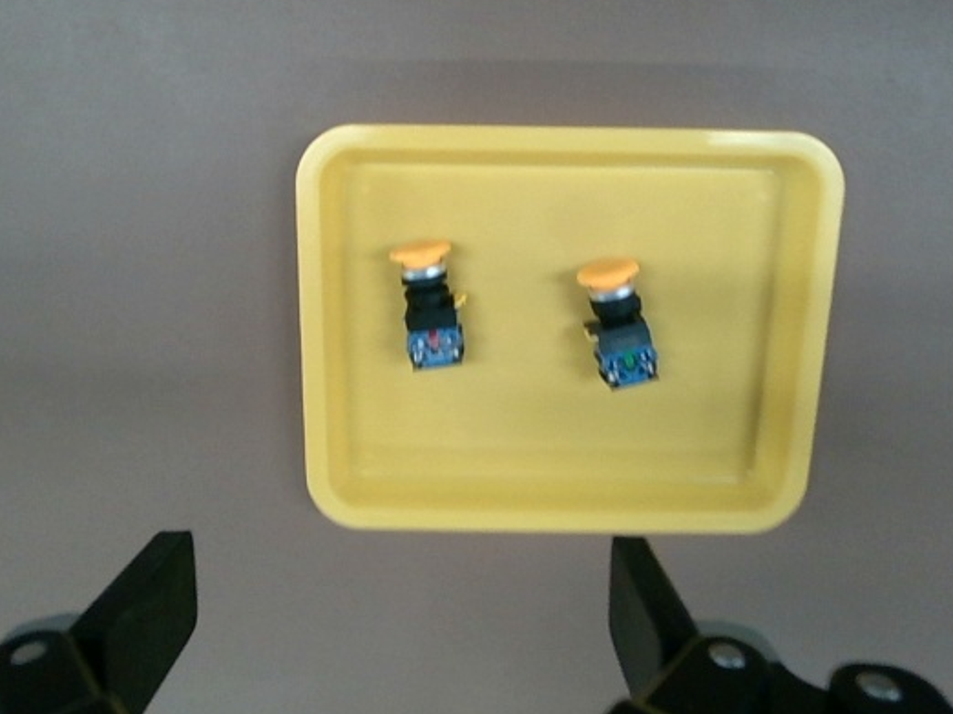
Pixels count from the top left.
the yellow tray at [512, 439] left or right of hand - right
the yellow-capped button at [608, 274] left/right from fingers - right: 4.2 inches
gripper line to the yellow-capped button at [608, 274], vertical (wrist cam) - up: 1.6 inches
